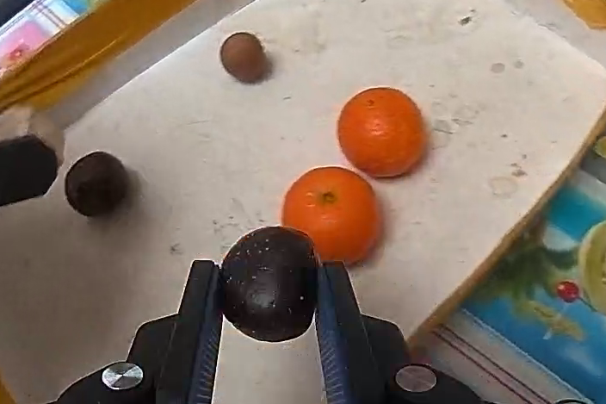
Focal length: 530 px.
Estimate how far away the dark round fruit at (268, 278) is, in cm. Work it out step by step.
Physical size ~ 2.7 cm
Endpoints: (265, 342), (272, 226)
Apparent size = sqrt((272 - 265)**2 + (342 - 226)**2) = 116 px
Distance from the camera = focal length * physical size / apparent size = 530 * 2.7 / 116 = 12.3 cm
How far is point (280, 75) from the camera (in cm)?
24.9
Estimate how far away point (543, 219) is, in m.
0.186
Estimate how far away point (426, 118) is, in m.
0.221
